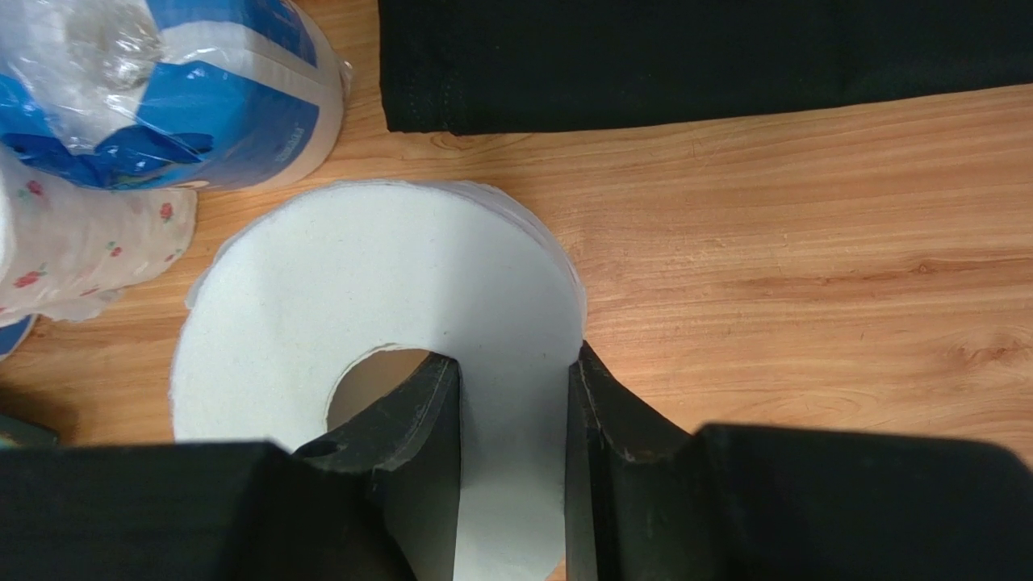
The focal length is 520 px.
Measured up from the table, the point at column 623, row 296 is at 0.0 centimeters.
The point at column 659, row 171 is 0.0 centimeters above the table.
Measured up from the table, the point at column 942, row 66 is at 1.7 centimeters.
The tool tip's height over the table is 16.0 centimeters.
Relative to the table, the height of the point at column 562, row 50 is 1.6 centimeters.
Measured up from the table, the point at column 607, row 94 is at 1.8 centimeters.
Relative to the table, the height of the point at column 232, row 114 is 10.8 centimeters.
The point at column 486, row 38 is 1.8 centimeters above the table.
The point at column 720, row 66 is 1.6 centimeters above the table.
